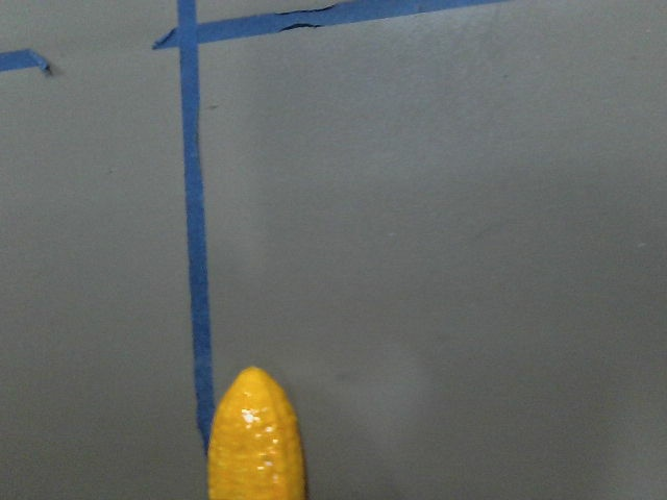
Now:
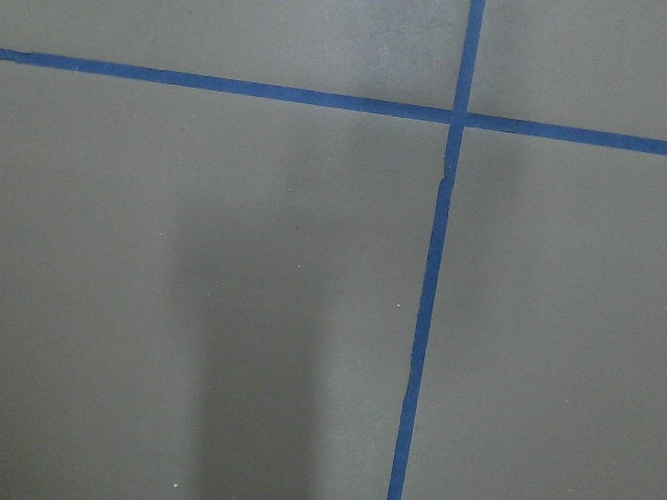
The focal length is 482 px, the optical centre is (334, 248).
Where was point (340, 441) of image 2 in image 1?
out of view
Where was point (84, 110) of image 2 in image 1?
[450, 75]
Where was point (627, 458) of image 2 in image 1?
out of view
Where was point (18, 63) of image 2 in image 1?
[321, 29]
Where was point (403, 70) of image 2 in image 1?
out of view
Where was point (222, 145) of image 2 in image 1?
out of view
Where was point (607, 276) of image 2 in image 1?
out of view
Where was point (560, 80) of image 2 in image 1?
out of view
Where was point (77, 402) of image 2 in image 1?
out of view
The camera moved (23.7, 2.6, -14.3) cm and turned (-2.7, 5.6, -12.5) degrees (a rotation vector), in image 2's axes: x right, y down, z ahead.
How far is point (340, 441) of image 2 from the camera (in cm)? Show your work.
Match in image 1: out of view, so can't triangulate
Depth ≈ 36.0 cm
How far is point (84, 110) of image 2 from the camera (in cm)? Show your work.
Match in image 1: (450, 75)
Lens distortion: small
With the camera's turn undone = (450, 75) rotated by (2.7, -5.6, 12.5) degrees = (440, 77)
Disparity in x = 440 − 84 = 356 px
Pixels from centre = 440 − 334 = 106 px
Depth = (focal length × move right − pixels from centre × move ahead) / disparity = (482 × 23.7 − 106 × (-14.3)) / 356 = (11423.4 − (-1515.8)) / 356 = 12939.2 / 356 = 36.3 cm
